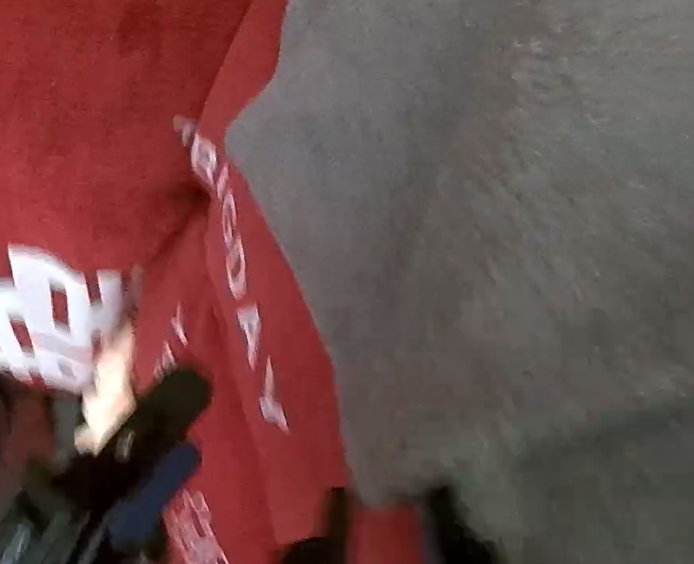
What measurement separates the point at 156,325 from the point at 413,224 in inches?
15.14

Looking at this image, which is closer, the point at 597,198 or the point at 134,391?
the point at 597,198

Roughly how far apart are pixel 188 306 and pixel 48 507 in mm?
294

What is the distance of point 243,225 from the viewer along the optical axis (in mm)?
239

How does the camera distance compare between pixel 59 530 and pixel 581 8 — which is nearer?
pixel 581 8

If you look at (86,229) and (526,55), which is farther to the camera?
(86,229)

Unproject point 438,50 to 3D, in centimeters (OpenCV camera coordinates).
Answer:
(2.0, -5.5, 10.5)

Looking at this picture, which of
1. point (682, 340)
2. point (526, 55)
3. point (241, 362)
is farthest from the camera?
point (241, 362)

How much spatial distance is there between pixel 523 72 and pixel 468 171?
25mm

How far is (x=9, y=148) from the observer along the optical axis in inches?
9.19

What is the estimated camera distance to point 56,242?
344 millimetres

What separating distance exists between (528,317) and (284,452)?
153 mm

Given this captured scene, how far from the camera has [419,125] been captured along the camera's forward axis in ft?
0.371

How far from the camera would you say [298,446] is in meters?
0.197

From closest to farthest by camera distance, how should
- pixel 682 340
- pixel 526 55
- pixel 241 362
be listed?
pixel 682 340
pixel 526 55
pixel 241 362

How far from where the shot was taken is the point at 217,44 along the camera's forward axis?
218mm

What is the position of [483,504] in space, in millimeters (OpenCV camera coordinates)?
(29, 48, 95)

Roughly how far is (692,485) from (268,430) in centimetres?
19.3

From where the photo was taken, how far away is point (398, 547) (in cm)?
13.3

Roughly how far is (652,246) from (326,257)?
0.100 meters

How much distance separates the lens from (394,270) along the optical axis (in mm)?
126

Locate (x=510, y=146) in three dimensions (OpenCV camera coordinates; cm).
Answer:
(3.1, -2.8, 9.1)

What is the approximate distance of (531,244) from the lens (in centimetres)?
8.9
